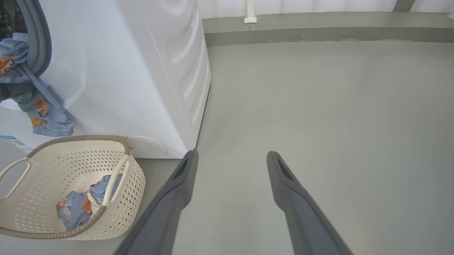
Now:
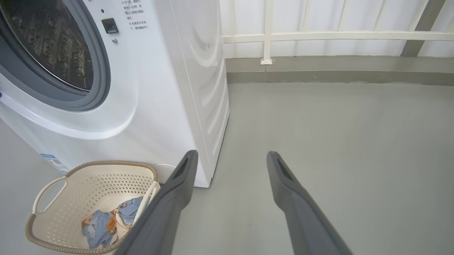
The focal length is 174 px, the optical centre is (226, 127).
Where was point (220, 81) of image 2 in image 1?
[196, 39]
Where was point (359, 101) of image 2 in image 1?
[348, 60]
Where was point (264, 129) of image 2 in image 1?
[249, 94]
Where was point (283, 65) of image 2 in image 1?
[269, 23]
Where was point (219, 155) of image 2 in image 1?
[202, 124]
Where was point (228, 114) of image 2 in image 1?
[210, 80]
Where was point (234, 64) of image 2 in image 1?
[215, 24]
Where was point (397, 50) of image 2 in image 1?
[389, 5]
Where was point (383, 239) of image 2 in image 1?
[371, 197]
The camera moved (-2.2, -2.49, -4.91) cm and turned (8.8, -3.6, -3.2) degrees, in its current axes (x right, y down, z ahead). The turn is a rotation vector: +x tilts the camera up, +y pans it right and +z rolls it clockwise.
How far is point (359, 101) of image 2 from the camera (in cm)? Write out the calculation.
In image 1: (348, 60)
Lens distortion: small
Without the rotation = (348, 60) rotated by (-8.8, 3.6, 3.2) degrees = (362, 94)
Parallax in y = 94 − 101 = -7 px, too small to triangulate
Depth ≈ 75.2 cm
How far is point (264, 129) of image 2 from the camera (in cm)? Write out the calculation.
In image 1: (249, 94)
Lens distortion: small
Without the rotation = (249, 94) rotated by (-8.8, 3.6, 3.2) degrees = (261, 123)
Parallax in y = 123 − 129 = -6 px, too small to triangulate
Depth ≈ 69.0 cm
